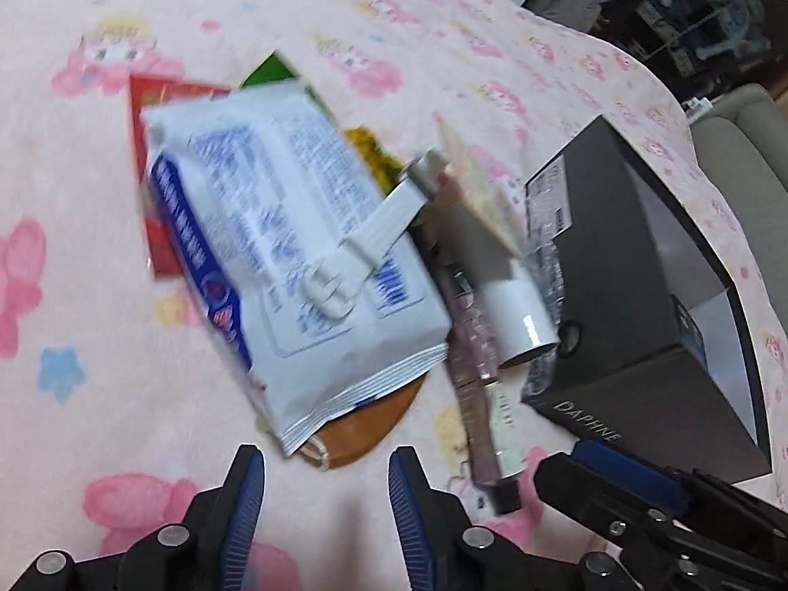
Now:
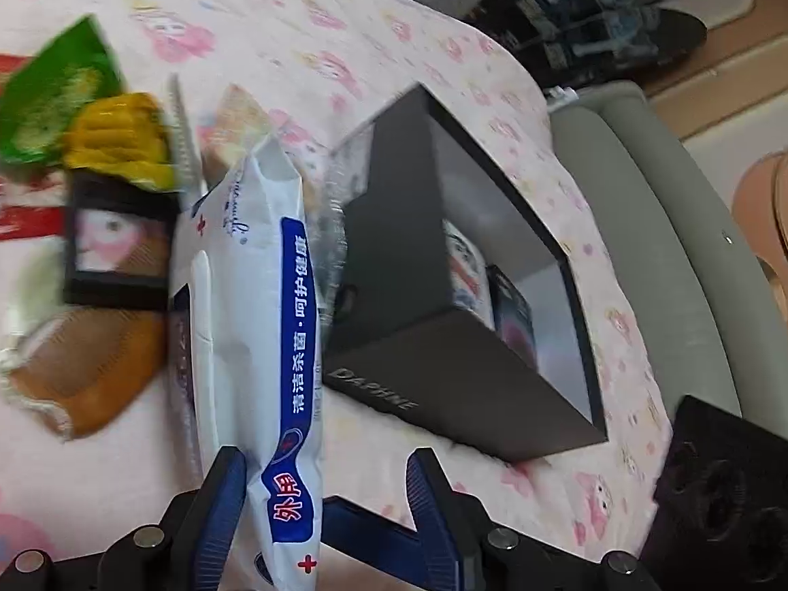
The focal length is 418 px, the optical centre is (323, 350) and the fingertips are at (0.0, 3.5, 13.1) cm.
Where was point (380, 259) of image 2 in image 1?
[598, 295]
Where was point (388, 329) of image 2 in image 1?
[614, 366]
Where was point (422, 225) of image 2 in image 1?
[636, 263]
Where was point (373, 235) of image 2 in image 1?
[587, 271]
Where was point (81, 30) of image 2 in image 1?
[275, 64]
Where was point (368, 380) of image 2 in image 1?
[585, 412]
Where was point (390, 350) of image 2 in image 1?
[613, 386]
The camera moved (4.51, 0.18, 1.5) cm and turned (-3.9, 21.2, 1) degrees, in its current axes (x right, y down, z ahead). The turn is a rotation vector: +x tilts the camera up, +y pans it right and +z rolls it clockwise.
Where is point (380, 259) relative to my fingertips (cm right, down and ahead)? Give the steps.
Match in image 1: (598, 295)
Lens distortion: too large to triangulate
Estimated depth: about 23.6 cm
Right of the camera: about 3.3 cm
Down from the camera: about -5.3 cm
Offset = (right, down, depth) - fingertips = (3.3, -5.3, 23.6) - (0.0, 3.5, 13.1) = (3.3, -8.8, 10.5) cm
Between the fingers? no
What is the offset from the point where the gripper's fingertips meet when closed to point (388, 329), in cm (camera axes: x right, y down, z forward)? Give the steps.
Match in image 1: (614, 366)
Lens distortion: too large to triangulate
Estimated depth: about 21.0 cm
Right of the camera = (x - centre x) * depth / focal length = (388 - 323) * 21.0 / 418 = 3.3 cm
Down from the camera = (y - centre y) * depth / focal length = (329 - 350) * 21.0 / 418 = -1.1 cm
Offset = (right, down, depth) - fingertips = (3.3, -1.1, 21.0) - (0.0, 3.5, 13.1) = (3.3, -4.6, 7.9) cm
Between the fingers? no
